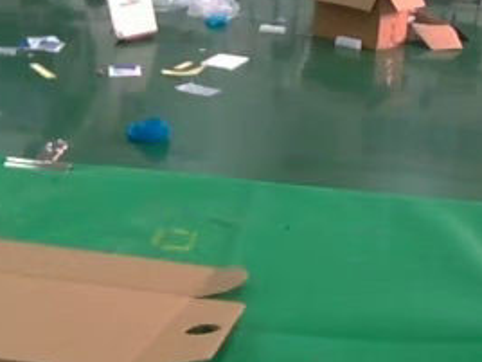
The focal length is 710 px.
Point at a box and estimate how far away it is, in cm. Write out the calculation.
Pixel: (371, 13)
Edge pixels: (315, 7), (409, 18)
Apparent size = √((409 − 315)² + (18 − 7)²) = 95 px
Physical size ≈ 60.8 cm
Distance from the camera = focal length × physical size ÷ apparent size = 710 × 60.8 ÷ 95 = 454.4 cm
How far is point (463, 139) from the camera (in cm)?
315.0
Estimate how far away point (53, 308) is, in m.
0.508
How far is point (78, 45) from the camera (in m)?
3.917
